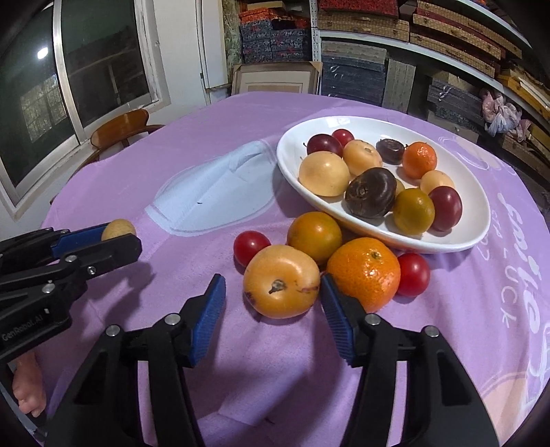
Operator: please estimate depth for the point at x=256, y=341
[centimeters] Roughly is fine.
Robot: 12
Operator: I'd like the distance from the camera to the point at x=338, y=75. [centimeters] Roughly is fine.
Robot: 100
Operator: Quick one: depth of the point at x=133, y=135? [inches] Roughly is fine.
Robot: 34
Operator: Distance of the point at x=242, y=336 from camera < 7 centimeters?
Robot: No
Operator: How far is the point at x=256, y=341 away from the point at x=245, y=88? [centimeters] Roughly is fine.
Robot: 156
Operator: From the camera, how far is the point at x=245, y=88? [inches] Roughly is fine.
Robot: 49
